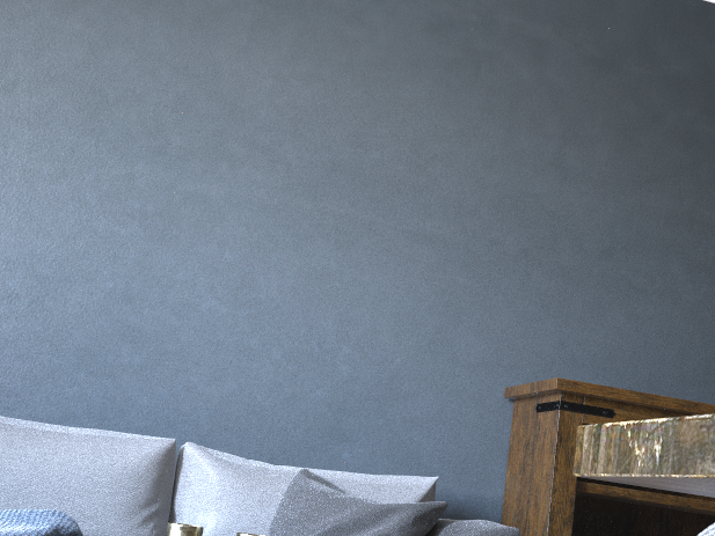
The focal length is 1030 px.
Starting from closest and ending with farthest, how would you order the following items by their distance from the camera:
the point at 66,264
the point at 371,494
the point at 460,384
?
the point at 371,494, the point at 66,264, the point at 460,384

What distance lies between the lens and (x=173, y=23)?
12.5 ft

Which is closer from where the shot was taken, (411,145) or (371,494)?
(371,494)

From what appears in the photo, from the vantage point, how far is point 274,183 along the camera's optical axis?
3786 millimetres

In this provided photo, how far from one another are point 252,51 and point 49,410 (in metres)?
1.50

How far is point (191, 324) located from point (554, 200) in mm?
1503

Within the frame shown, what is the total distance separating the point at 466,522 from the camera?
10.0 ft

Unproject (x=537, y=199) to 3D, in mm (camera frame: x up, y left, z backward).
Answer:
(266, -702, -4040)

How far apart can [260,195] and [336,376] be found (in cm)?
72

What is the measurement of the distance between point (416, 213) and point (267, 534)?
1.38 meters

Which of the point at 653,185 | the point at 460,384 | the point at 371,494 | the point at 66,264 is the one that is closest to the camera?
the point at 371,494

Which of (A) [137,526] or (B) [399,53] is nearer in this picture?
(A) [137,526]

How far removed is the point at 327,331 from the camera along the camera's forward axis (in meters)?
3.73

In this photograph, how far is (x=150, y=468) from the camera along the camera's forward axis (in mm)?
3153

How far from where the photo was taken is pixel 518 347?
3905 millimetres

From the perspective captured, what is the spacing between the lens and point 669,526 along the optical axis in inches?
153

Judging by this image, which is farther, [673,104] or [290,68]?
[673,104]

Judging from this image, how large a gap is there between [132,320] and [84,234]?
34 centimetres

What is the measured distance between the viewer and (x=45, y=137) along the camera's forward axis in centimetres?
361

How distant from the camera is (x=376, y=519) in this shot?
296 centimetres

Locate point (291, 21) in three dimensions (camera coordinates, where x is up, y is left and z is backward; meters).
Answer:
(0.93, 0.25, -3.92)

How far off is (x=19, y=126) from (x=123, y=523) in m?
1.45

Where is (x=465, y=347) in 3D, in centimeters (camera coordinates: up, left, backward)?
(-30, -40, -385)
